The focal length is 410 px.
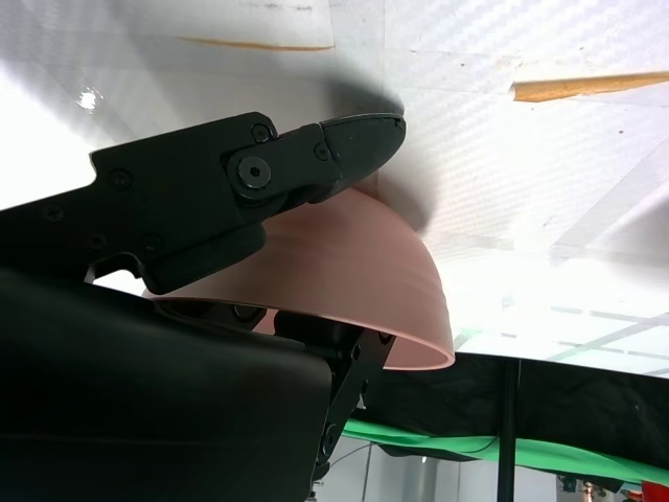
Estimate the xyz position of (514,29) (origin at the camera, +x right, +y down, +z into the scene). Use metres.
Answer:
(0.040, -0.051, 0.092)

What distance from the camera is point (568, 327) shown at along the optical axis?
0.323 metres

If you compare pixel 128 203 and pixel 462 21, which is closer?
pixel 128 203

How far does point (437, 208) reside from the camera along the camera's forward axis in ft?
0.577

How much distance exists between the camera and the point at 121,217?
7.0 centimetres

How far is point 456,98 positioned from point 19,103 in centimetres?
14.9

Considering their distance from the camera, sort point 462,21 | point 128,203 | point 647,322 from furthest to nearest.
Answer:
1. point 647,322
2. point 462,21
3. point 128,203

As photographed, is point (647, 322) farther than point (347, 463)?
No

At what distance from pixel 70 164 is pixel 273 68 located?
0.408ft

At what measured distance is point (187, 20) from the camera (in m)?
0.101

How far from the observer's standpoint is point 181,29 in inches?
4.07

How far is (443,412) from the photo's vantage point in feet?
2.428

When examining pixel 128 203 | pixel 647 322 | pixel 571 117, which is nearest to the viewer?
pixel 128 203

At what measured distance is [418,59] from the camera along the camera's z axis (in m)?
0.104

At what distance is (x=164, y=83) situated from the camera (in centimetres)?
12.3

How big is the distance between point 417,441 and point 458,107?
78.4 centimetres

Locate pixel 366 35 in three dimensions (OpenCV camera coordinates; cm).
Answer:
(0.7, -5.2, 9.8)

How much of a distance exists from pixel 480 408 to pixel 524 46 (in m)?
0.746

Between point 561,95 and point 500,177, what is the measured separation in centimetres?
4.3

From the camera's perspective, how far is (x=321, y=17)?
9.5cm

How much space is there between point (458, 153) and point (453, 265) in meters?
0.106

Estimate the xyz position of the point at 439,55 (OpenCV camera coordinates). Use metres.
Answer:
(0.026, -0.049, 0.102)

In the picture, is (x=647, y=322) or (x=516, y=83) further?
(x=647, y=322)
